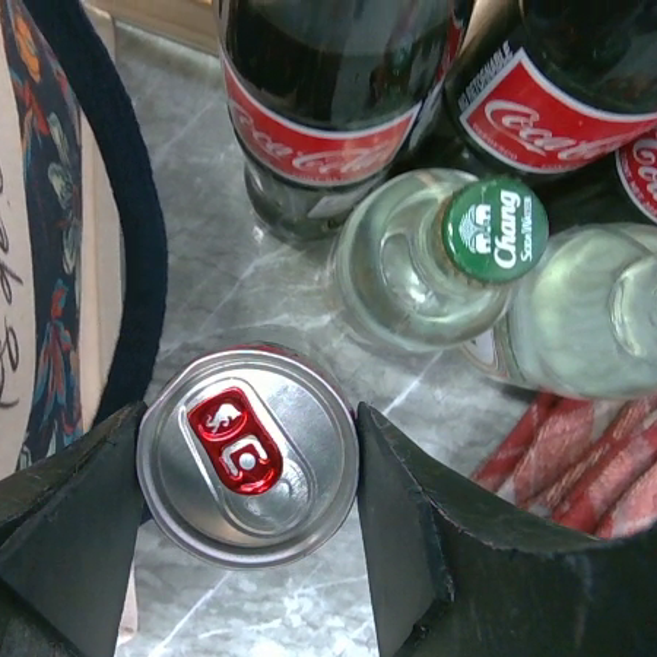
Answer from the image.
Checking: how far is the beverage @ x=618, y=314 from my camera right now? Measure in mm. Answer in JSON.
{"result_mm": 176}
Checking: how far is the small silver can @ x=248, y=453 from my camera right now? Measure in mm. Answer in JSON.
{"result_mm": 130}
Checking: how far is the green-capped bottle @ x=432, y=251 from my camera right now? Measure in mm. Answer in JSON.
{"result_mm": 154}
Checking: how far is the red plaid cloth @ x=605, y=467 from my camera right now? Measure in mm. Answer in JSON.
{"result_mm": 272}
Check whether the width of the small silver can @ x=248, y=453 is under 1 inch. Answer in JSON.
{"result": false}
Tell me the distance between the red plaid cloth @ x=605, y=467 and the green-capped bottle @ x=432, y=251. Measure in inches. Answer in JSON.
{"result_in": 7.3}
